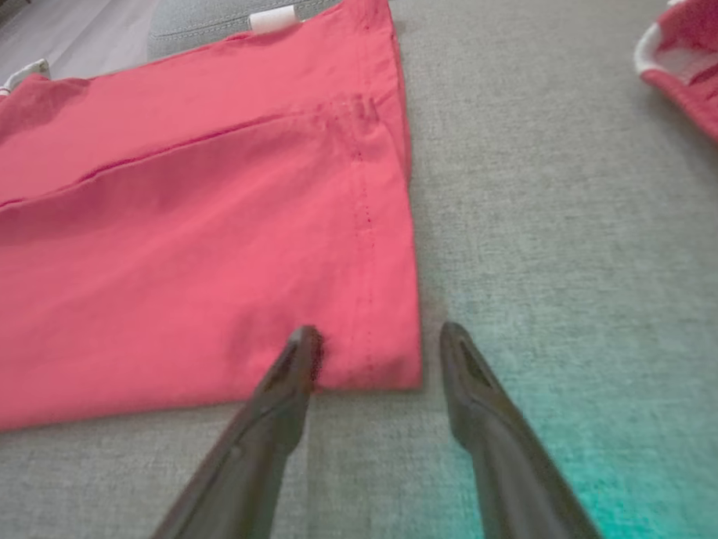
Subtracting the depth of the spot at (375, 439) from that of the spot at (690, 189) gives 23 millimeters.
Subtracting the depth of the spot at (322, 297) from that of the spot at (171, 229) gives 33 millimeters.
Subtracting the depth of the spot at (475, 387) from that of the spot at (423, 81) gives 94 millimeters.
The distance between the lens and the spot at (694, 297) is 93 millimeters.
